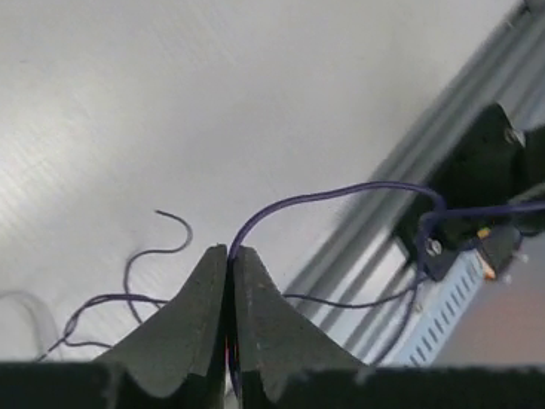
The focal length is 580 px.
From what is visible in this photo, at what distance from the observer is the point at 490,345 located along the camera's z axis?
58.3cm

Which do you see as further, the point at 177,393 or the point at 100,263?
the point at 100,263

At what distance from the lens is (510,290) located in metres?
0.608

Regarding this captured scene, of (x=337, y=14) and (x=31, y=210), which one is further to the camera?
(x=337, y=14)

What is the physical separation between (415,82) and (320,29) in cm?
11.9

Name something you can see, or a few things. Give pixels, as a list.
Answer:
- purple strand [311, 198]

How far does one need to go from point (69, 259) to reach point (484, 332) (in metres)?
0.414

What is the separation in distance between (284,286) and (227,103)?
5.57 inches

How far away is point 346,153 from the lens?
1.588 feet

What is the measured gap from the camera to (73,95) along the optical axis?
34.7 centimetres

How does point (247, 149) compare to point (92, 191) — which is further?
point (247, 149)

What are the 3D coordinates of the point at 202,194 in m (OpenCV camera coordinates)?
(-0.048, -0.007, 0.399)

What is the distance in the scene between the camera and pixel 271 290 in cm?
11.1

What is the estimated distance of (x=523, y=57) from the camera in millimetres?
658

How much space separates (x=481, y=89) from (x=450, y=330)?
0.244 meters

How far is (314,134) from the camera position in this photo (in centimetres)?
46.4

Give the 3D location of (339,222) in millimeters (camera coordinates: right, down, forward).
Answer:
(53, 14, 476)

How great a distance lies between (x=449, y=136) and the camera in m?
0.563
